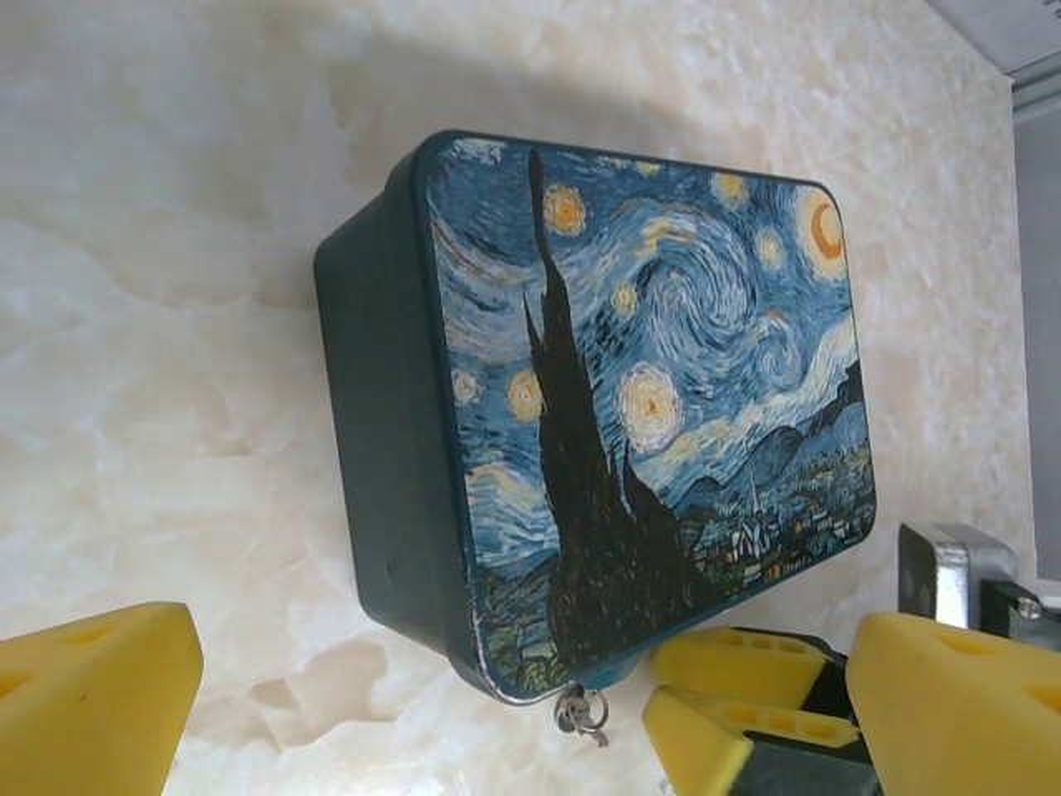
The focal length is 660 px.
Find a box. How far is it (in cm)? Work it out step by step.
Location: (663, 382)
Edge pixels: (565, 145), (630, 661)
Size in the image = √((630 - 565)² + (661 - 145)²) = 520 px
True size ≈ 12.9 cm
Distance from the camera = focal length × true size / size in the image = 660 × 12.9 / 520 = 16.4 cm
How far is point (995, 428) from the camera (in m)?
0.497
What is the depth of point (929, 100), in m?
0.471
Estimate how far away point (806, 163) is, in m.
0.367
